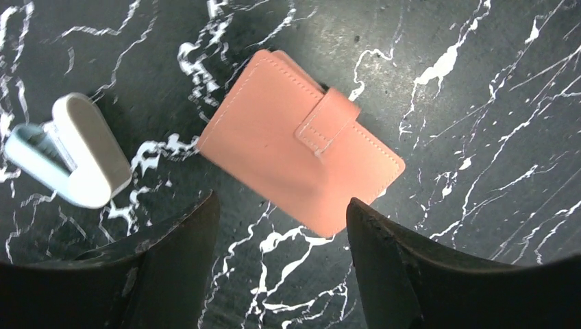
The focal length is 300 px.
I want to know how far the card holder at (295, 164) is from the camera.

172 millimetres.

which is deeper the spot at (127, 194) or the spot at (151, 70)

The spot at (127, 194).

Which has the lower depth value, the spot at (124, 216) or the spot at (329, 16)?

The spot at (329, 16).

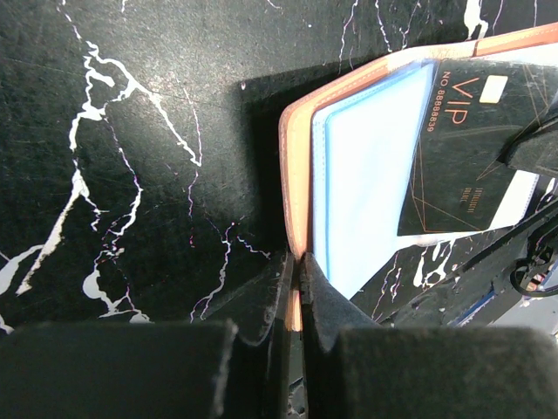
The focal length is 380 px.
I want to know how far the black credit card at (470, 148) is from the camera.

160 millimetres.

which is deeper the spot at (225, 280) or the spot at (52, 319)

The spot at (225, 280).

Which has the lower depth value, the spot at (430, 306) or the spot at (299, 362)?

The spot at (299, 362).

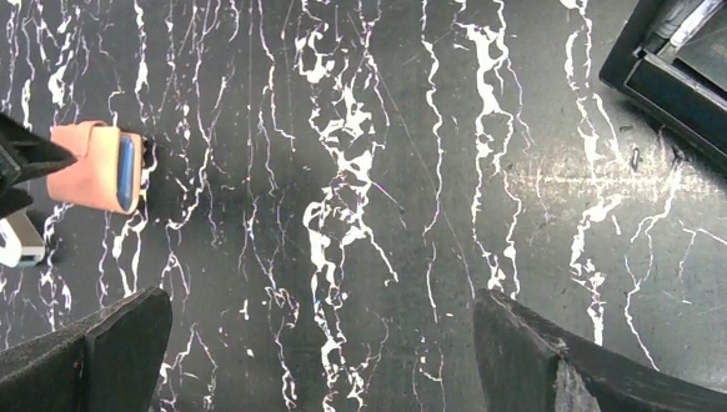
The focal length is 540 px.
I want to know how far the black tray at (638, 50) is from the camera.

283 millimetres.

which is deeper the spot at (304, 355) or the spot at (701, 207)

The spot at (304, 355).

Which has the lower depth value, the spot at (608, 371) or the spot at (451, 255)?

The spot at (608, 371).

